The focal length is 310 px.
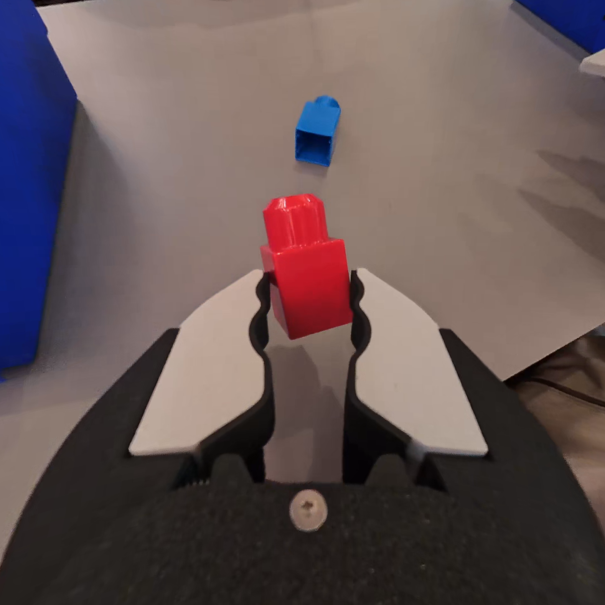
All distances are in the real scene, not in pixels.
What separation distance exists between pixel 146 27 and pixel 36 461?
446 millimetres

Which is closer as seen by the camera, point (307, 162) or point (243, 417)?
point (243, 417)

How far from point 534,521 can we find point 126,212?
28.6 cm

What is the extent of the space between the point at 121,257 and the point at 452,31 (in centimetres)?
47.2

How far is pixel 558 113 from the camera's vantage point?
314 millimetres

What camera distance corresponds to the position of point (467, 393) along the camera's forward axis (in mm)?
72

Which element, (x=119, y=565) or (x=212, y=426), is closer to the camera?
(x=119, y=565)

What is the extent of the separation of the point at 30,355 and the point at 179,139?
209mm

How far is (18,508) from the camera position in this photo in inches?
6.63

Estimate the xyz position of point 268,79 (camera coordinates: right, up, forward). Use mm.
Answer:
(-35, 238, 324)

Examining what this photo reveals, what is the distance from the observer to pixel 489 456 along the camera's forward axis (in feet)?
0.196

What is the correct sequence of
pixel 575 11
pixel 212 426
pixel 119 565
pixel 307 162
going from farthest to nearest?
pixel 575 11, pixel 307 162, pixel 212 426, pixel 119 565

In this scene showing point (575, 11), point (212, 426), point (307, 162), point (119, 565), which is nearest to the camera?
point (119, 565)

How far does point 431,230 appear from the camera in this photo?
247mm

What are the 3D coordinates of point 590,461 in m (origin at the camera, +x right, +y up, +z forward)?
(0.184, -0.101, 0.193)

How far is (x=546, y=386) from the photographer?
10.64 inches

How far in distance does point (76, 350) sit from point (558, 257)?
0.357 metres

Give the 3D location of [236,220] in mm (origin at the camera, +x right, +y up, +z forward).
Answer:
(-52, 66, 248)

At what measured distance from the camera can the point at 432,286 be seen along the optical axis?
22.7cm

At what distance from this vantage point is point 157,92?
1.016ft

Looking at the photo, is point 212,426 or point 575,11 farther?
point 575,11

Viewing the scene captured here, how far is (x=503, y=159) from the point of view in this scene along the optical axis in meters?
0.283

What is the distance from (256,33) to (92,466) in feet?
1.510
